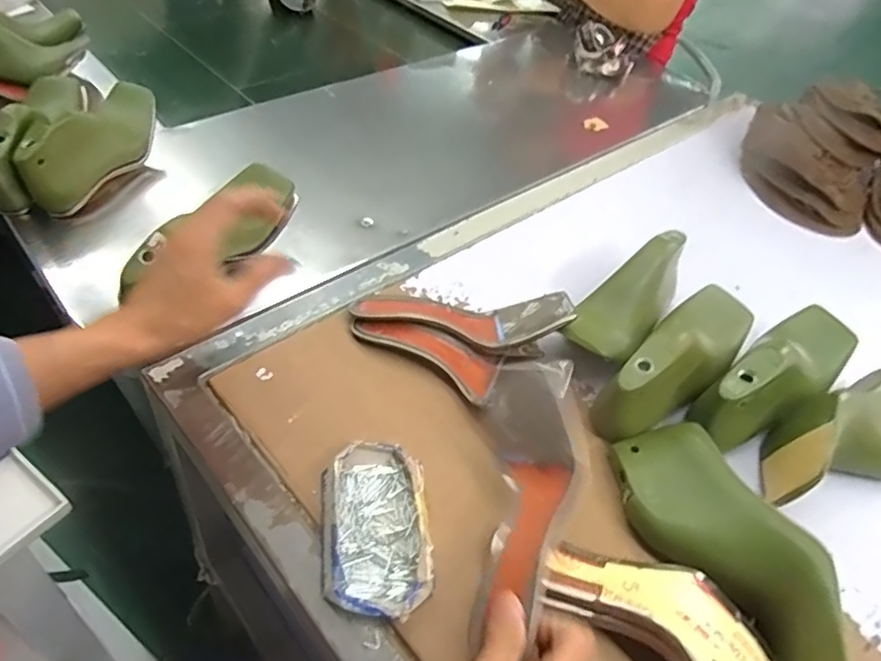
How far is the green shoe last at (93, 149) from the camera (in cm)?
71.9
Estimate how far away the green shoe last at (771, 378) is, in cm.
56.3
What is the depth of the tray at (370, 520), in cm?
45.4
